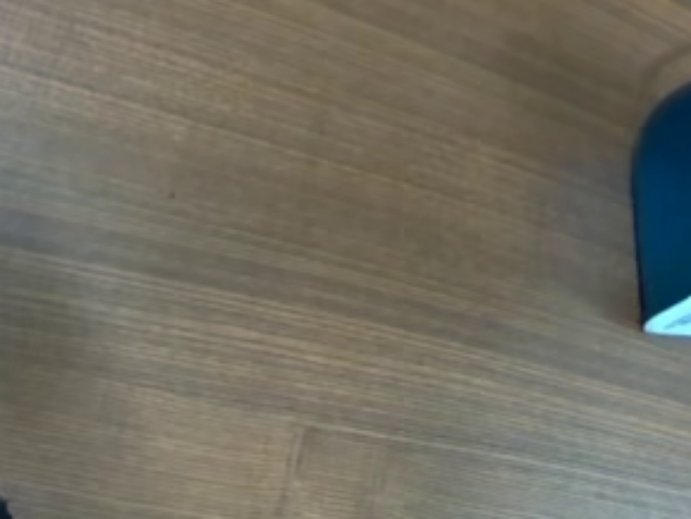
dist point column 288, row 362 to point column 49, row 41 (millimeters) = 157
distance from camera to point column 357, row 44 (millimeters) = 358
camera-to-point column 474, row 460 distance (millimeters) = 328
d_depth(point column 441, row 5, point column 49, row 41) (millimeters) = 67
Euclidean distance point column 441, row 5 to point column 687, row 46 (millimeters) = 157
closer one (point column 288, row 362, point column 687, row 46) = point column 288, row 362
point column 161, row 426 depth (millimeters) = 292
